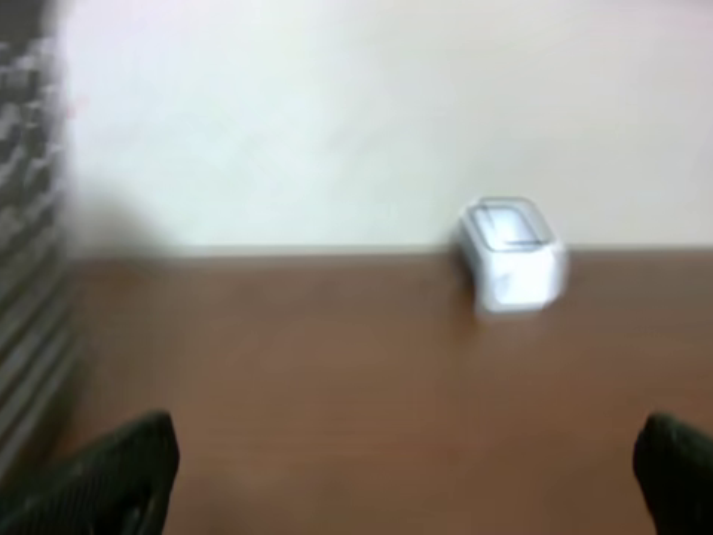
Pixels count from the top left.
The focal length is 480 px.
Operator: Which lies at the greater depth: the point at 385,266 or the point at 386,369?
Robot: the point at 385,266
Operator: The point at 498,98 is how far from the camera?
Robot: roughly 592 mm
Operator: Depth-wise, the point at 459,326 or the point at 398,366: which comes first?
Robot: the point at 398,366
